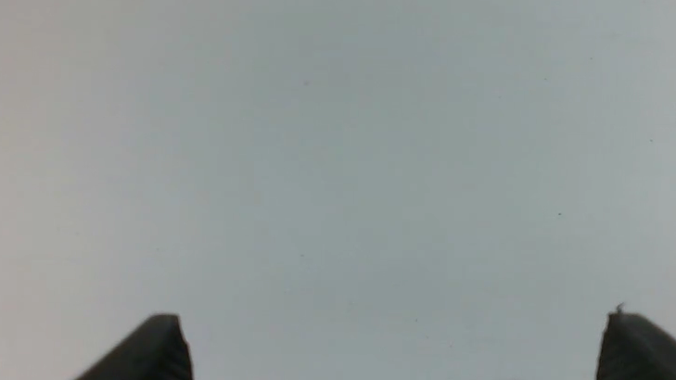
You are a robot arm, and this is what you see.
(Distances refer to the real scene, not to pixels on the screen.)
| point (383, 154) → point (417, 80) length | 5.7 centimeters. |
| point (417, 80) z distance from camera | 41.1 centimeters. |
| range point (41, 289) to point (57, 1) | 24.4 centimeters. |
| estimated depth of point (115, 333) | 31.7 centimeters. |
